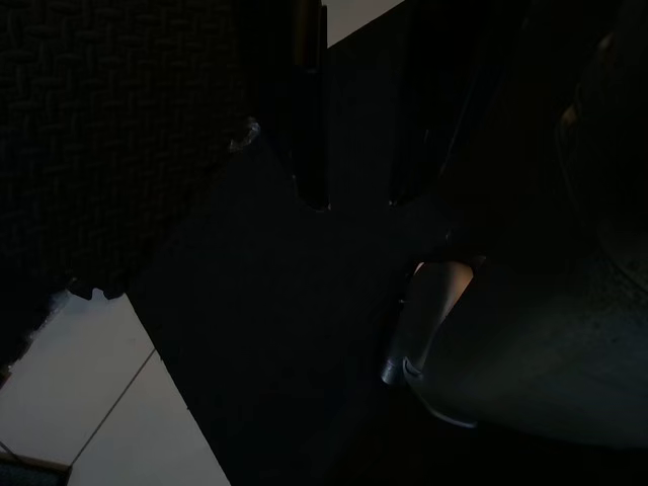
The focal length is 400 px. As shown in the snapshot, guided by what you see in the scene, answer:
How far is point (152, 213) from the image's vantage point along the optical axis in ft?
1.936

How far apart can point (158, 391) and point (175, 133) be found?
364 mm

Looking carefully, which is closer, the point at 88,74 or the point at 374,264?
the point at 88,74

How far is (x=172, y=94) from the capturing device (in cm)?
52.3

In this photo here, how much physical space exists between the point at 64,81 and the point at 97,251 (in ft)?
0.735

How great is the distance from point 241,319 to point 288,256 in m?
0.115

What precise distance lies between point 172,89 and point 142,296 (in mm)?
303

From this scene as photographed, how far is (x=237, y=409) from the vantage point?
0.549m

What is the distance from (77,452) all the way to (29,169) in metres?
0.384

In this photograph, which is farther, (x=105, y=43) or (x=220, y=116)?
(x=220, y=116)

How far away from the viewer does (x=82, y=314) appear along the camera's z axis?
0.607 m

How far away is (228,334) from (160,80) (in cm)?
35.3

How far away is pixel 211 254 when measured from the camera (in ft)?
2.028

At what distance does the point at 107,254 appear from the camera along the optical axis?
1.861ft

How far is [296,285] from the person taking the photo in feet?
1.947

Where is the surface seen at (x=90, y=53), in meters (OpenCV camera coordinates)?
(-0.265, -0.225, 0.443)

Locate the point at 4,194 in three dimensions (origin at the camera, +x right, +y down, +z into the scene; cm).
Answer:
(-36.2, -6.6, 44.5)

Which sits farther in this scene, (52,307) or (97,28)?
(52,307)

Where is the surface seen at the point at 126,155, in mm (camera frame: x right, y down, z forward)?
(-260, -128, 517)

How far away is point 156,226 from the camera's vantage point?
1.990 ft

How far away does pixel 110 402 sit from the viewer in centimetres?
56.6
